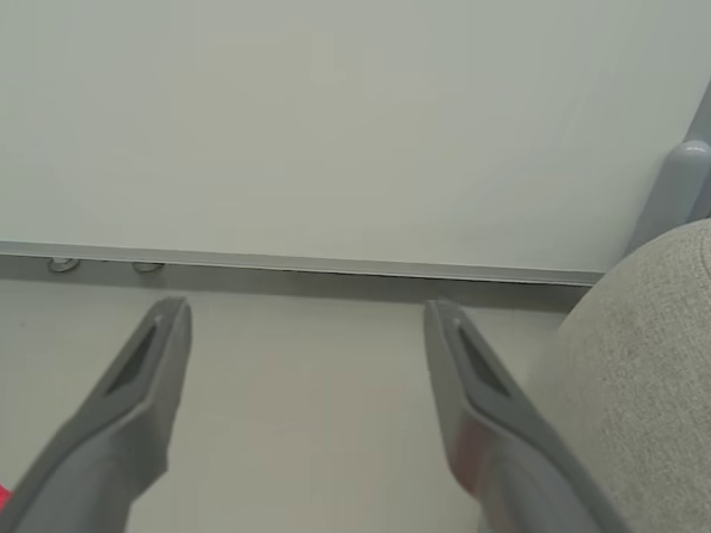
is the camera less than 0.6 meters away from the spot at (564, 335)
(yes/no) yes
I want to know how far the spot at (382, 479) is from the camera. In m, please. 0.534 meters
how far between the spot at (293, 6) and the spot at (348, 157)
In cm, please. 14.5 centimeters
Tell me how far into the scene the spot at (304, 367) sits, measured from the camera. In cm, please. 62.5 centimeters
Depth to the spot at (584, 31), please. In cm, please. 48.3 centimeters
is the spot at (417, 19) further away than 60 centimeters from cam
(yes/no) no
